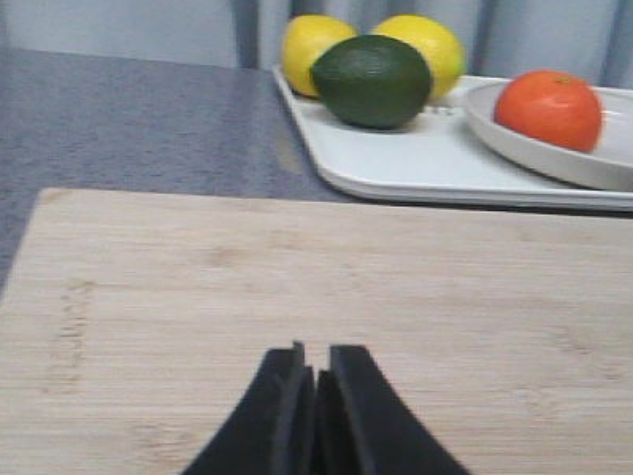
Q1. At what distance from the camera does the surface at (343, 256) appear?
A: 34.9 centimetres
B: 85.4 centimetres
C: 54.6 centimetres
D: 133.6 centimetres
A1. A

Q2. what is distance of the surface at (3, 370) to the camera
A: 24.5 centimetres
B: 43.7 centimetres
A2. A

Q3. what's the real distance the surface at (544, 458) to the surface at (560, 75)
A: 65.0 centimetres
B: 17.5 centimetres
C: 33.7 centimetres
D: 9.1 centimetres
A3. C

Q4. Which has the larger depth value, the surface at (327, 412) or the surface at (560, 75)?
A: the surface at (560, 75)
B: the surface at (327, 412)
A4. A

